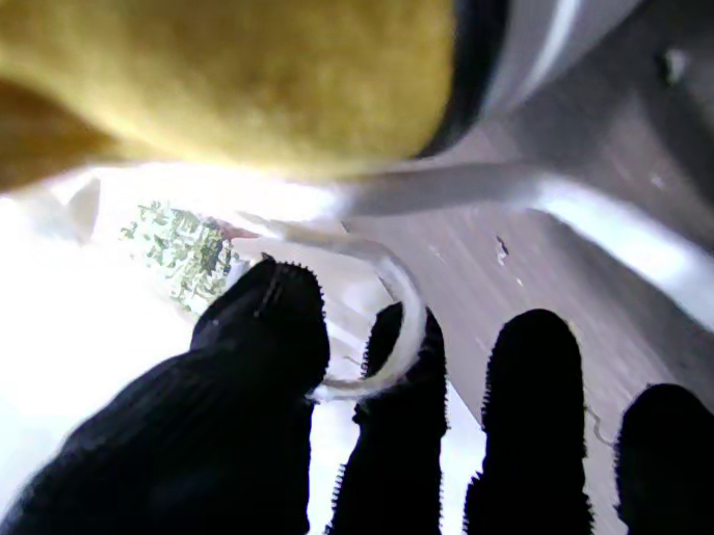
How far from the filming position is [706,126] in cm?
6.4

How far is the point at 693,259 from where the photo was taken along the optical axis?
0.260 ft

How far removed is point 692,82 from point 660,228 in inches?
1.01

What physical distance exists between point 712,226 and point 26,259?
63.6cm

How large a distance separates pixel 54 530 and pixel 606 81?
0.085 metres

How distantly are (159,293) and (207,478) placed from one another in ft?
1.717

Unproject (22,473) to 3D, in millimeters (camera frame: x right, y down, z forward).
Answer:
(-314, 193, 519)

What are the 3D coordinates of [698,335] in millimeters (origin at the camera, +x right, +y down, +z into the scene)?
(55, 11, 89)

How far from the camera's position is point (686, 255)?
0.263ft

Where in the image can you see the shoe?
(135,42)

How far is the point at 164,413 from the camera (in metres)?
0.068

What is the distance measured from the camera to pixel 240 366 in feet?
0.248

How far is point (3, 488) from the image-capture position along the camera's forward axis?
516 millimetres

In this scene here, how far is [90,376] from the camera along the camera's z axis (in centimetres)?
53.9

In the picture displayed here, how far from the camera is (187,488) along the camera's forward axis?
0.063m
